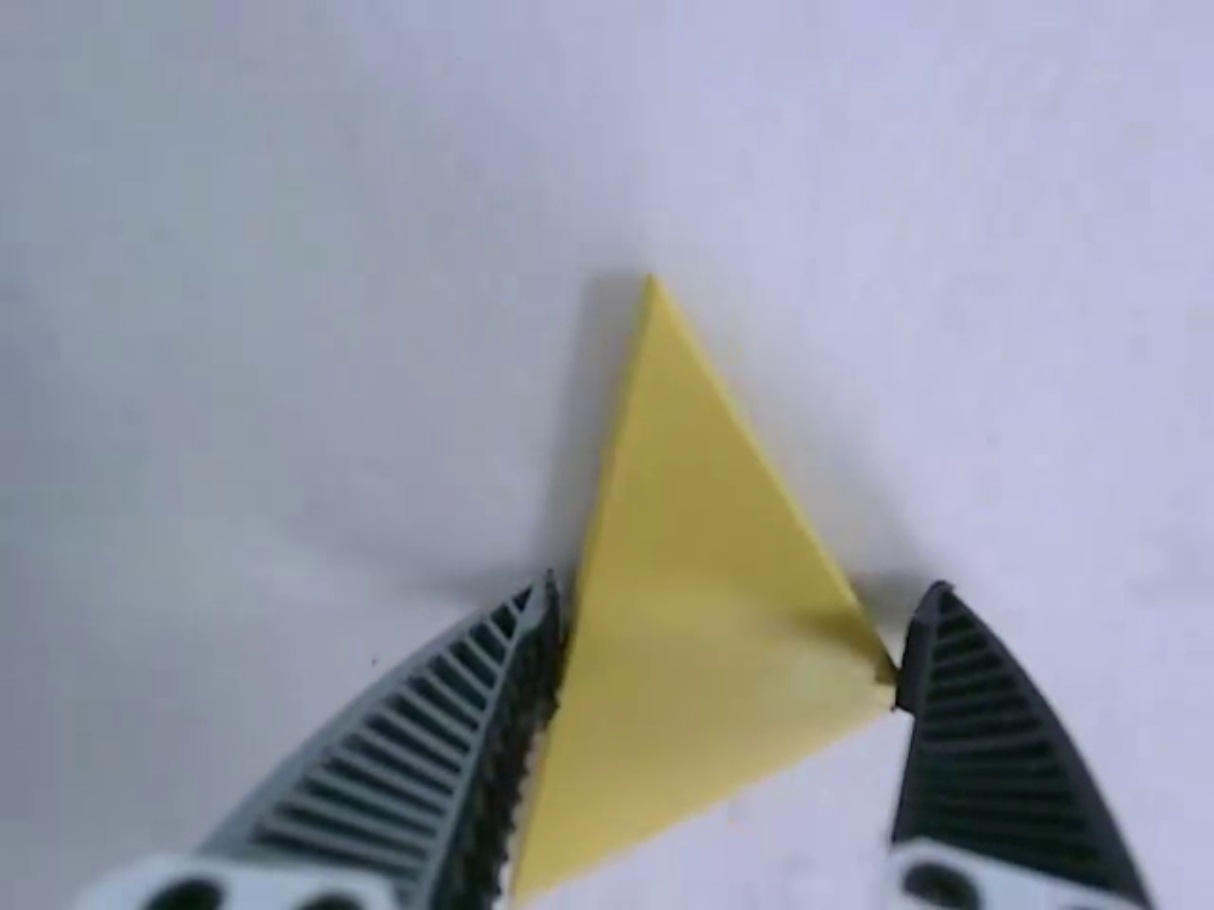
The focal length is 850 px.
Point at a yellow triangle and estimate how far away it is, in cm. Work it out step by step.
Position in the image: (727, 653)
Opposite edges: (579, 585), (885, 650)
Apparent size = sqrt((885 - 579)^2 + (650 - 585)^2) = 313 px
Real size ≈ 4.2 cm
Distance from the camera = focal length * real size / apparent size = 850 * 4.2 / 313 = 11.4 cm
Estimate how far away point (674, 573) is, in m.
0.115
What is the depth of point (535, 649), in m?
0.110
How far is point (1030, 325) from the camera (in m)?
0.108
